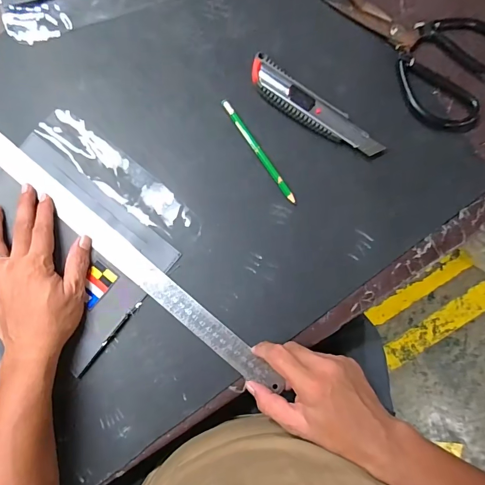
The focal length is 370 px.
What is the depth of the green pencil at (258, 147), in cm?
41.2
